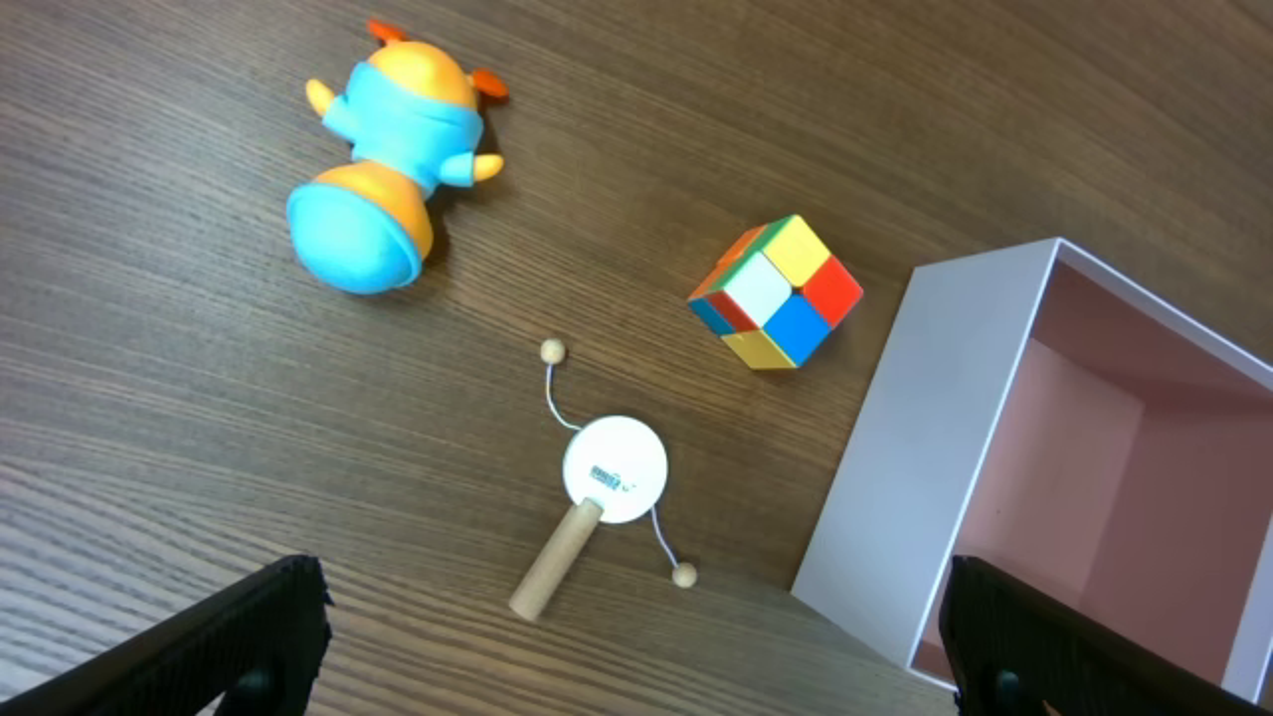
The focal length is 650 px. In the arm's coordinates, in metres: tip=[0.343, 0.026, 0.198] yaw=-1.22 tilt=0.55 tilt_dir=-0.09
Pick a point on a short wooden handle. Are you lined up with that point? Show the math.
Short wooden handle: pixel (567, 539)
Going straight down, the gripper lands at: (520, 444)
Offset right in the picture ≈ 0.021 m
Offset up in the picture ≈ -0.043 m
Picture right, in the arm's axes = (cos(yaw), sin(yaw)) = (cos(-1.22), sin(-1.22)) = (0.344, -0.939)
Picture up, in the arm's axes = (-sin(yaw), cos(yaw)) = (0.939, 0.344)
Move = offset right × picture right + offset up × picture up = 0.021 × (0.344, -0.939) + (-0.043) × (0.939, 0.344) = (-0.033, -0.035) m
Goal = tip + move = (0.343, 0.026) + (-0.033, -0.035) = (0.310, -0.009) m
Length of the move = √((-0.033)² + (-0.035)²) = 0.048 m
Lined up (within 0.02 m)? 0.048 ≥ 0.02, so no
